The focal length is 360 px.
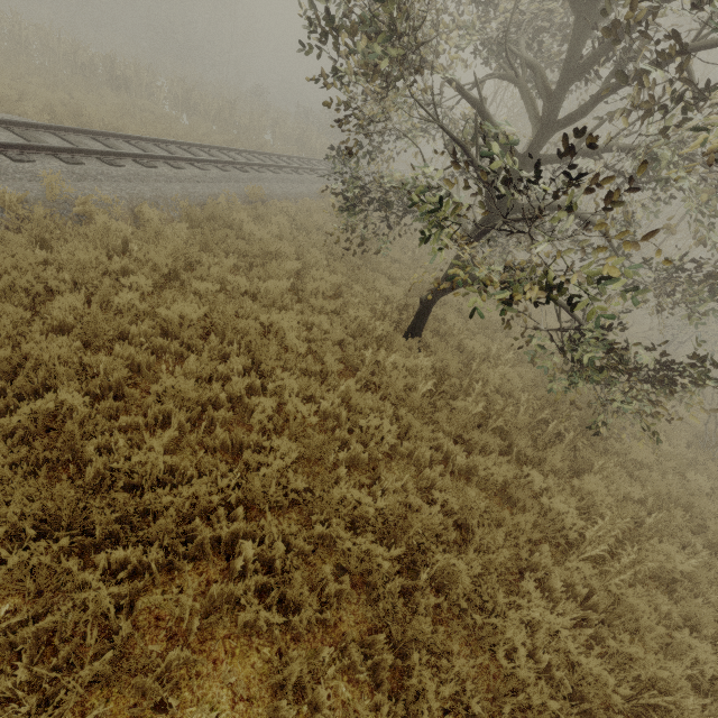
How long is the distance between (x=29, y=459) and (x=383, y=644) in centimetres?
401

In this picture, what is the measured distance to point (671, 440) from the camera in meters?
9.34

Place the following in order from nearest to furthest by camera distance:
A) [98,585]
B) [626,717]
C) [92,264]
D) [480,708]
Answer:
[98,585], [480,708], [626,717], [92,264]

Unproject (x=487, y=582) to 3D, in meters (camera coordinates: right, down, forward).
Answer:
(1.45, 2.53, 4.06)

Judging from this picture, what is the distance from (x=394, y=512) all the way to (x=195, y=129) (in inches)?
783

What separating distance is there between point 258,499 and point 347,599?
1.42 meters

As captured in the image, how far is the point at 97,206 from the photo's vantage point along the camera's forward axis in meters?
7.70

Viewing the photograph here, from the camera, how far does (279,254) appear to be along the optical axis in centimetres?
913

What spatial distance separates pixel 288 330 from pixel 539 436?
16.7 feet

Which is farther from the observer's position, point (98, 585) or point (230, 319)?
point (230, 319)

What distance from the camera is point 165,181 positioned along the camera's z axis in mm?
10070

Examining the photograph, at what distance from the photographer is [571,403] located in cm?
696

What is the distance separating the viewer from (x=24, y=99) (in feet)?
37.4

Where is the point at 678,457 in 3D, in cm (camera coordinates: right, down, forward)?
(715, 220, 805)

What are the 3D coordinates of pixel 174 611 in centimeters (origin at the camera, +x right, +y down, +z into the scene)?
(-160, 220, 312)

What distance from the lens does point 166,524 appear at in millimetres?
3344

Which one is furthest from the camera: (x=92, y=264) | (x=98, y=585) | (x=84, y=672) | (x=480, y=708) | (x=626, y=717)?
(x=92, y=264)

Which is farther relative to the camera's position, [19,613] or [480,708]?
[480,708]

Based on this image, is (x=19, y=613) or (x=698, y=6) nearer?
(x=19, y=613)

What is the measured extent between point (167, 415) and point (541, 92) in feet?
26.0

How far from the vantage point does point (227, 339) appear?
5.87 m

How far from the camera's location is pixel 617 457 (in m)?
7.46
